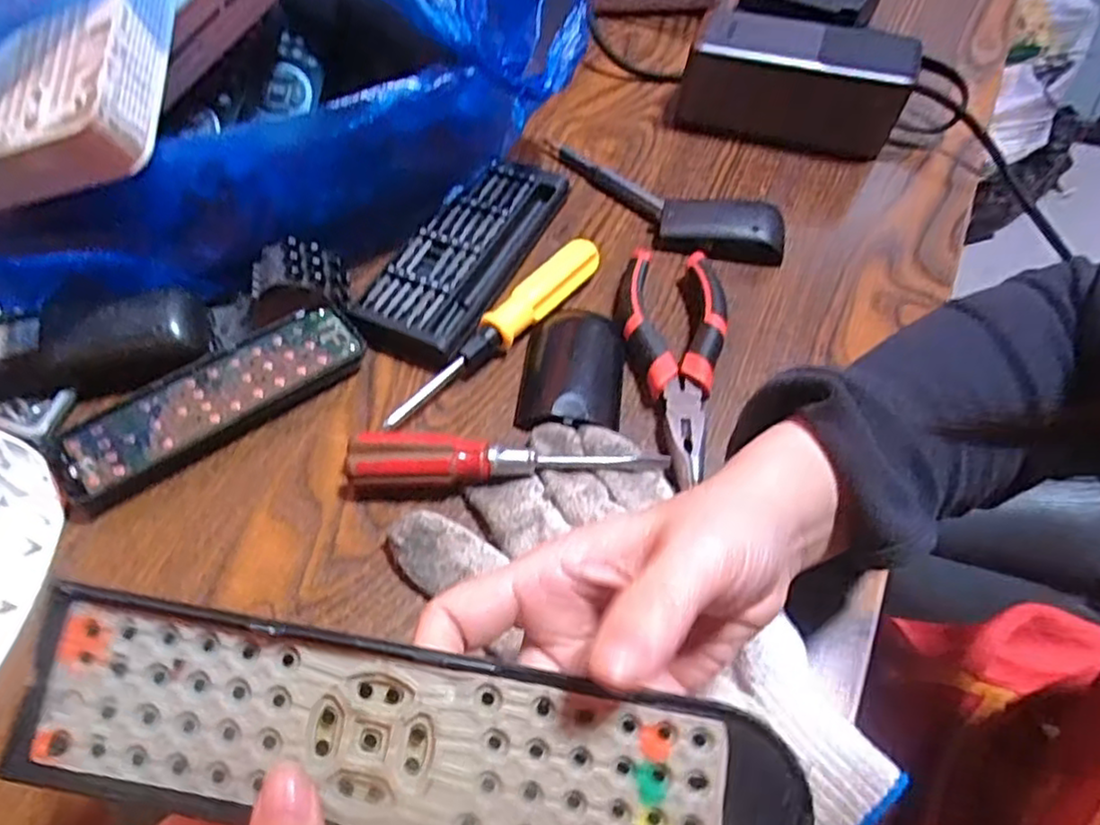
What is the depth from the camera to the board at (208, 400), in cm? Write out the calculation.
Edges: (59, 487), (351, 329)
Actual span parallel to the image plane: about 16.4 cm
Span in the image = sqrt((351 - 59)^2 + (487 - 329)^2) = 332 px
Focal length: about 690 px
Depth = focal length * actual span / span in the image = 690 * 16.4 / 332 = 34.1 cm
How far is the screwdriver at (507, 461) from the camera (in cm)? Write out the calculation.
Edges: (346, 457), (666, 459)
Actual span parallel to the image plane: about 14.4 cm
Span in the image = sqrt((666 - 346)^2 + (459 - 457)^2) = 320 px
Depth = focal length * actual span / span in the image = 690 * 14.4 / 320 = 31.1 cm
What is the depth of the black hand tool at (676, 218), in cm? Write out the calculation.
Edges: (557, 161), (785, 225)
Actual span parallel to the image plane: about 14.2 cm
Span in the image = sqrt((785 - 557)^2 + (225 - 161)^2) = 237 px
Depth = focal length * actual span / span in the image = 690 * 14.2 / 237 = 41.3 cm
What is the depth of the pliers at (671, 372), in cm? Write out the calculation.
Edges: (637, 248), (704, 475)
Actual span parallel to the image plane: about 11.6 cm
Span in the image = sqrt((704 - 637)^2 + (475 - 248)^2) = 237 px
Depth = focal length * actual span / span in the image = 690 * 11.6 / 237 = 33.8 cm
